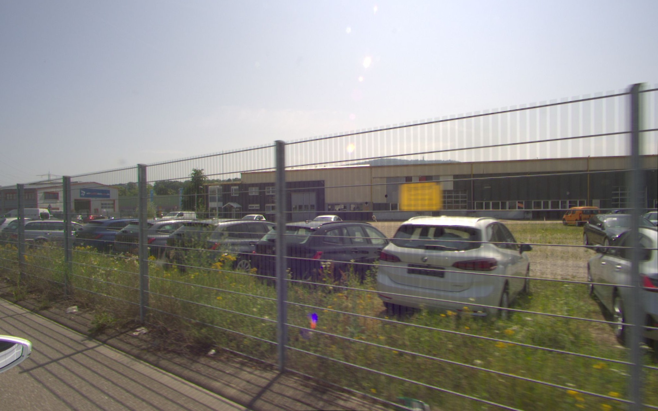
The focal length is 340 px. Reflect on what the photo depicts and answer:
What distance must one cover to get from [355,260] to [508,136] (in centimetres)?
346

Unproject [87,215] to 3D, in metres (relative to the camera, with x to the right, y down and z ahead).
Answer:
(-3.93, 0.06, 5.46)

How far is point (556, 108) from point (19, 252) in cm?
983

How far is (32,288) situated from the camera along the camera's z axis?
21.3 feet

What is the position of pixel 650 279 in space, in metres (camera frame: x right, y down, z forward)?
(3.61, 0.73, 3.79)

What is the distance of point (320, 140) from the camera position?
288 centimetres

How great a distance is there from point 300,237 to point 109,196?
359 centimetres

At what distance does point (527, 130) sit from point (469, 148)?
0.33 metres

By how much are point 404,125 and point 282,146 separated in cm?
118

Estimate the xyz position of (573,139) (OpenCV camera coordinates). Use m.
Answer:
(1.39, -0.39, 1.91)

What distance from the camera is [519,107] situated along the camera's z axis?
2.07 meters

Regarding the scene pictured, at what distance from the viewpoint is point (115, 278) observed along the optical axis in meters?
5.77

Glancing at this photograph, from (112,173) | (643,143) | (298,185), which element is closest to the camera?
(643,143)

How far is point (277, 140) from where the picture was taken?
3043mm

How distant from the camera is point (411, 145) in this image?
7.92ft

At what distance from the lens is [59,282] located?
6206 mm

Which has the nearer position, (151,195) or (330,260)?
(151,195)

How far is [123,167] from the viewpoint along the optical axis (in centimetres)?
468

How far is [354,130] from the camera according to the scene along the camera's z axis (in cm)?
263

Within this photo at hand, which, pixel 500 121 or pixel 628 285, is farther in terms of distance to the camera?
pixel 628 285

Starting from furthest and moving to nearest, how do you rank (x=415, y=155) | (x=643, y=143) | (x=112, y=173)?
(x=112, y=173), (x=415, y=155), (x=643, y=143)

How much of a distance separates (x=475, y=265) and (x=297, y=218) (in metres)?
2.64

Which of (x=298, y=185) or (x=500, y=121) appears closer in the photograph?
(x=500, y=121)
